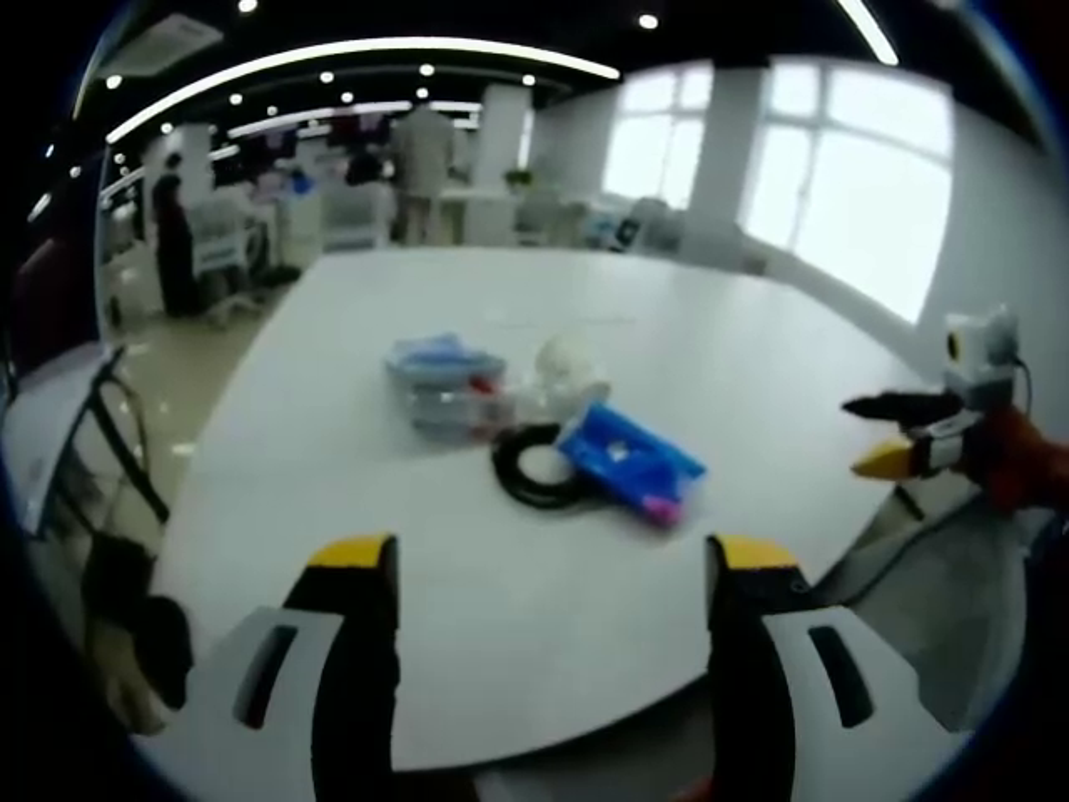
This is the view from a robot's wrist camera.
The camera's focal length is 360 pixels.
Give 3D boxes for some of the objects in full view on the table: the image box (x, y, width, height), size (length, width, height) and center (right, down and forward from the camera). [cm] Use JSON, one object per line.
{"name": "blue plastic packet", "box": [556, 403, 151, 122], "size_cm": [12.9, 7.1, 4.9], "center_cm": [8.9, 6.3, 32.1]}

